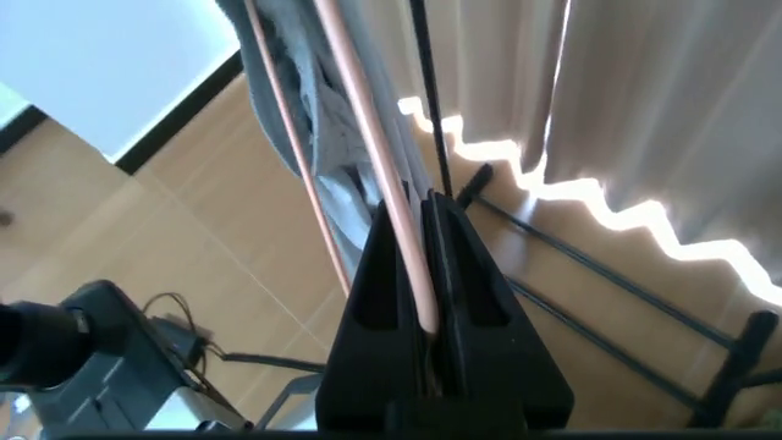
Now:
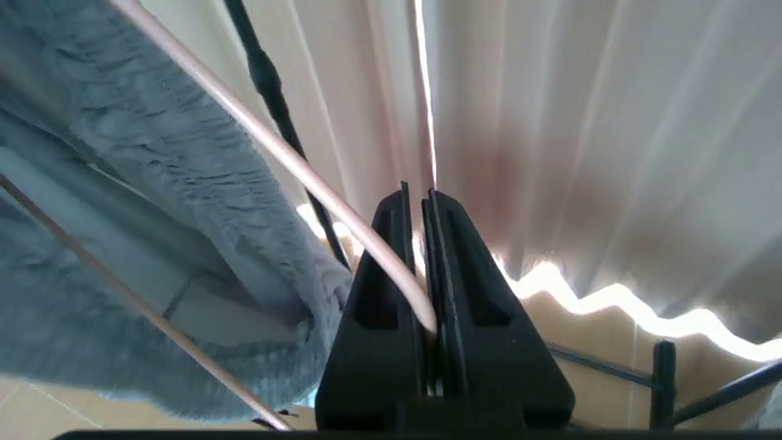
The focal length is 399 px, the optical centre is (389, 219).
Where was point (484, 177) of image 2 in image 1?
[612, 87]
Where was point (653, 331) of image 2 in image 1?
[758, 295]
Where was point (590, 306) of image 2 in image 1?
[692, 254]
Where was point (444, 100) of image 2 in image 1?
out of view
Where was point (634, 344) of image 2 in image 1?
[729, 302]
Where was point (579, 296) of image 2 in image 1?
[683, 242]
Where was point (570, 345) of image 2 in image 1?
[652, 287]
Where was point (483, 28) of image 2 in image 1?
out of view
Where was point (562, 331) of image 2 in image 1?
[650, 272]
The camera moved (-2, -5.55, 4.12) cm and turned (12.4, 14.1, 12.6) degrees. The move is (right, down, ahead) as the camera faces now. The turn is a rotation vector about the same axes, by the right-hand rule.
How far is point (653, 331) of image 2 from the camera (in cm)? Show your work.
In image 1: (758, 295)
Lens distortion: small
Without the rotation = (758, 295) rotated by (-12.4, -14.1, -12.6) degrees = (632, 304)
Shift in y = 304 - 331 = -27 px
Pixels from centre = 304 - 219 = 85 px
Depth = (focal length * move down - pixels from centre * move ahead) / shift = (399 * (-5.55) - 85 * 4.12) / (-27) = (-2214.45 - 350.2) / (-27) = -2564.65 / (-27) = 95.0 cm
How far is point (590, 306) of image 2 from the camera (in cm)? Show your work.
In image 1: (692, 254)
Lens distortion: small
Without the rotation = (692, 254) rotated by (-12.4, -14.1, -12.6) degrees = (574, 282)
Shift in y = 282 - 306 = -24 px
Pixels from centre = 282 - 219 = 63 px
Depth = (focal length * move down - pixels from centre * move ahead) / shift = (399 * (-5.55) - 63 * 4.12) / (-24) = (-2214.45 - 259.56) / (-24) = -2474.01 / (-24) = 103.1 cm
